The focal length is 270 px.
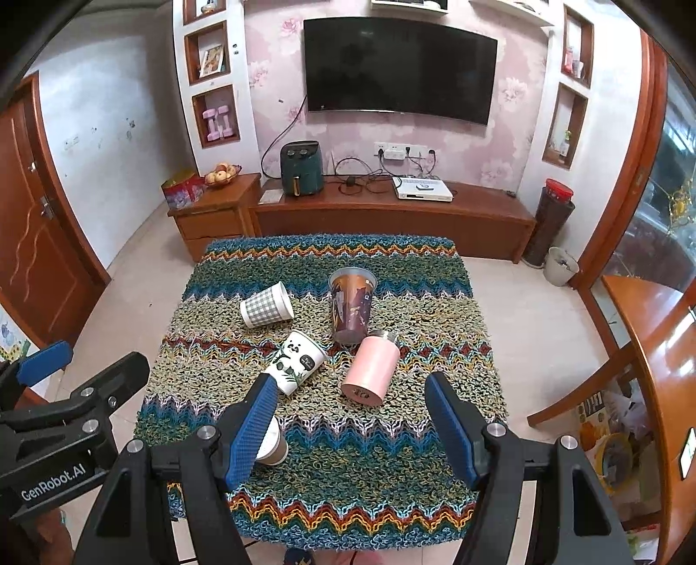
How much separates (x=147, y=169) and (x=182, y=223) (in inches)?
55.29

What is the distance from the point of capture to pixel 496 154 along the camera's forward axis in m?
1.406

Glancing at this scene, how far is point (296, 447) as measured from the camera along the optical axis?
351mm

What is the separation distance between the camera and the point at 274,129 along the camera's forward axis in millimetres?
1354

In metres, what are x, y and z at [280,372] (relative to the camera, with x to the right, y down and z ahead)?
(-0.103, 0.095, 0.370)

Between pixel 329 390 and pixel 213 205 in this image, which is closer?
pixel 329 390

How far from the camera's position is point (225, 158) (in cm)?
137.6

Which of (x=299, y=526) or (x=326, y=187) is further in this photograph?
(x=326, y=187)

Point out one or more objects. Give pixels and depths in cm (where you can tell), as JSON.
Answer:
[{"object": "wooden table", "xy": [653, 330]}, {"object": "tall brown printed cup", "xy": [351, 304], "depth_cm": 43.8}, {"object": "panda cup", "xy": [296, 362], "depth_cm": 37.8}, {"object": "small bin", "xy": [560, 265], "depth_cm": 138.8}, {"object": "pink tumbler", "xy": [371, 366], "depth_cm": 37.1}, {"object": "checked cup", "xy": [266, 305], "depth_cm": 44.7}]

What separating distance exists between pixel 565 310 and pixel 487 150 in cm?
118.3

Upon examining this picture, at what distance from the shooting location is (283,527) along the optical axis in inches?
10.60

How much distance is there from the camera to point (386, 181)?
1555 mm

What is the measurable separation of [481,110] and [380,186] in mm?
838

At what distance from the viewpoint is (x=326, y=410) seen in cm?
38.9

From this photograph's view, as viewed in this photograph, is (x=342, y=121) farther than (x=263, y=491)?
Yes

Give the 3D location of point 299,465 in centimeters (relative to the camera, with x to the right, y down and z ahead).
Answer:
(-7.5, 22.7, 33.2)

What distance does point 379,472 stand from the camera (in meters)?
0.327

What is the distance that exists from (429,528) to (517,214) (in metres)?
1.720
